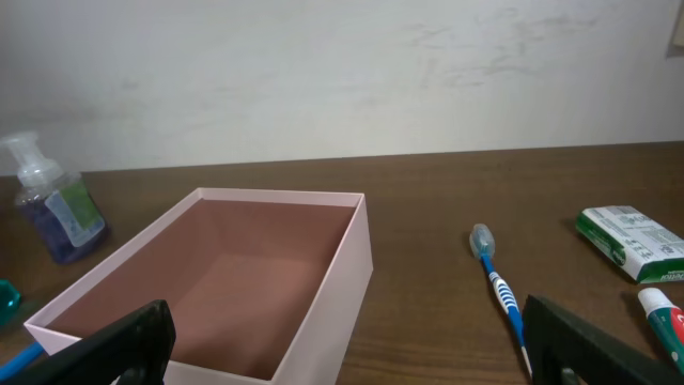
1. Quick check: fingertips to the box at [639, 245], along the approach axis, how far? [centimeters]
About 18.8 cm, forward only.
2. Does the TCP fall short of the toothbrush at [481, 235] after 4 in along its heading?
Yes
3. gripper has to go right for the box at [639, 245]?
Yes
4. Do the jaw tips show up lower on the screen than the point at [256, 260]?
Yes.
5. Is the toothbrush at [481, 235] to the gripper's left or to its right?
Right for the toothbrush at [481, 235].
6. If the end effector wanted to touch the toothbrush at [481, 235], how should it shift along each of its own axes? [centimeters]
Shift 14.6 cm to the right, 12.0 cm down and 23.6 cm forward.
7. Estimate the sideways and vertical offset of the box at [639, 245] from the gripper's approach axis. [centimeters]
The sideways and vertical offset from the gripper's axis to the box at [639, 245] is 26.6 cm to the right and 10.0 cm down.
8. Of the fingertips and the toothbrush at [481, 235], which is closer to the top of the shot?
The toothbrush at [481, 235] is nearer the top of the shot than the fingertips.
